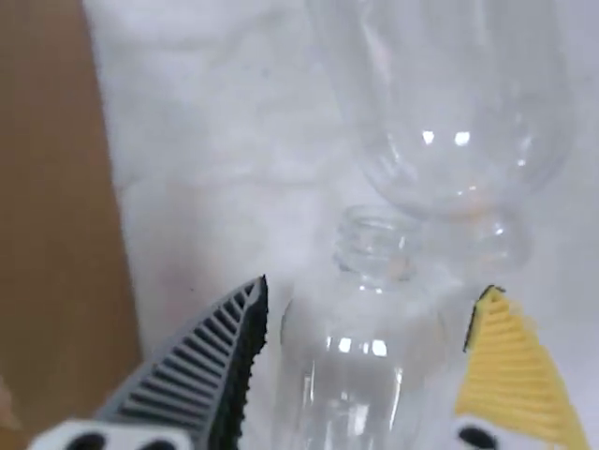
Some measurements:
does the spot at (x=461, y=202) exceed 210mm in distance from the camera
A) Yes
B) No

B

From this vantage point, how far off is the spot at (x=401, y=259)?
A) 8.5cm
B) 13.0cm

B

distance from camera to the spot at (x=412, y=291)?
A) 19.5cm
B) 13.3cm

B

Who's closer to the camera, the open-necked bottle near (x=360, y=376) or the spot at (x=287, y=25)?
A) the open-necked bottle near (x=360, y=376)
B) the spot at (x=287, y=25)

B

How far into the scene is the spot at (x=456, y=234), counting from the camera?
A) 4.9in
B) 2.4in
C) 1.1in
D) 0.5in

A

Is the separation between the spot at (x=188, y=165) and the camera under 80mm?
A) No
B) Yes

A

